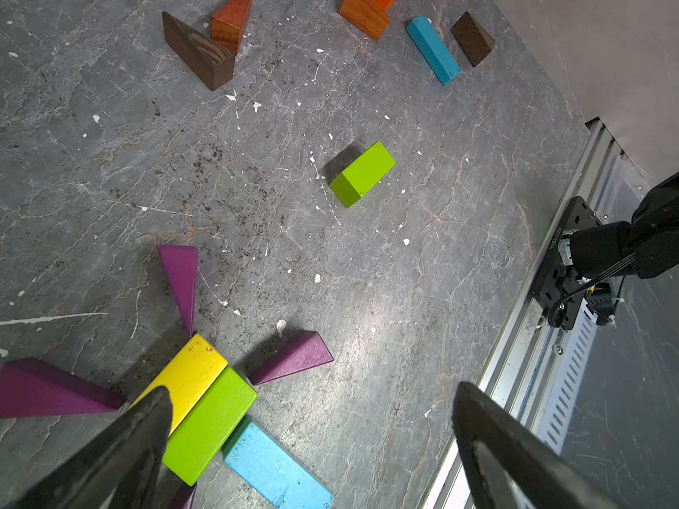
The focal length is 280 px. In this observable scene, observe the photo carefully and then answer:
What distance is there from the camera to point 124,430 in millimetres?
72

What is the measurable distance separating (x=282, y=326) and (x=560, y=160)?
514mm

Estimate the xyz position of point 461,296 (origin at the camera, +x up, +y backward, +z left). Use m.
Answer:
(-0.043, -0.336, -0.134)

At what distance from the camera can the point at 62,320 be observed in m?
0.175

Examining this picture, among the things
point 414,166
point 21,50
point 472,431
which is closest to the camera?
point 472,431

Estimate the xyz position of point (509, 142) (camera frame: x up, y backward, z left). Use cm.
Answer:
(15.5, -43.7, -24.6)

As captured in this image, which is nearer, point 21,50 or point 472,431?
point 472,431

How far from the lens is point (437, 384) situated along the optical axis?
0.980ft

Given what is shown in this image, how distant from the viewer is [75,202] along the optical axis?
0.188 m

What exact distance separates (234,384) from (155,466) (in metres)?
0.109

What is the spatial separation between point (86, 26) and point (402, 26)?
0.361 metres

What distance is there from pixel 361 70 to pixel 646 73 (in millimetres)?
521

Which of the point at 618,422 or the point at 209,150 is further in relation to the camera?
the point at 618,422

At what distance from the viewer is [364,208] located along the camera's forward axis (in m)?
0.300

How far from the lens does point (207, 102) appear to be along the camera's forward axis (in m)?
0.246

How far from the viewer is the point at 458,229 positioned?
354mm

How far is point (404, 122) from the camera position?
0.351 metres

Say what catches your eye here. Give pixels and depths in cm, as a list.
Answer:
- loose green brick (362,174): 27.0 cm
- yellow brick (192,372): 18.0 cm
